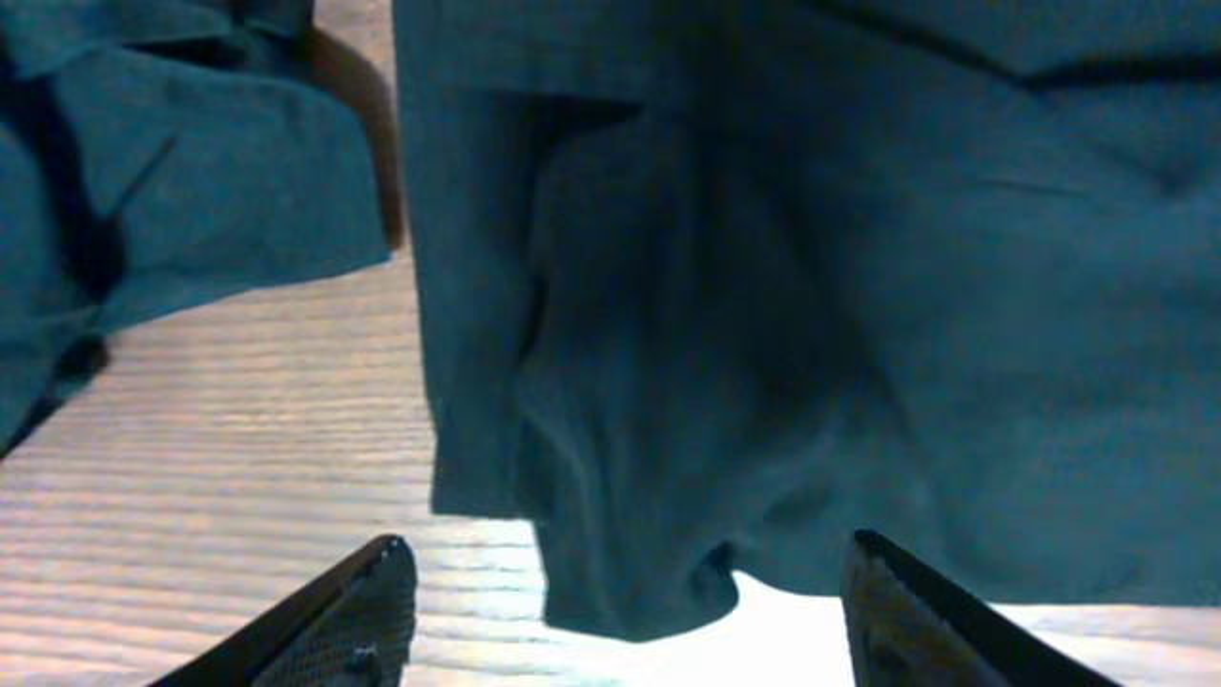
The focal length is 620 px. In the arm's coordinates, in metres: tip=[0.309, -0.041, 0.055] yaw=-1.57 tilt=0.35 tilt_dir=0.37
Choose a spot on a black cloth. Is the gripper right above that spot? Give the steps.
Black cloth: at (187, 197)
Going straight down, the gripper lands at: (643, 448)
Error right in the picture: about -0.115 m
Error up in the picture: about 0.061 m
Picture right, in the arm's axes = (cos(yaw), sin(yaw)) = (cos(-1.57), sin(-1.57)) = (0.001, -1.000)
Picture up, in the arm's axes = (-sin(yaw), cos(yaw)) = (1.000, 0.001)
Move = error right * picture right + error up * picture up = -0.115 * (0.001, -1.000) + 0.061 * (1.000, 0.001) = (0.061, 0.115) m
New position = tip + move = (0.309, -0.041) + (0.061, 0.115) = (0.370, 0.074) m
Distance to move = sqrt(0.061^2 + 0.115^2) = 0.130 m
Lined up (within 0.02 m)? 0.130 >= 0.02, so no
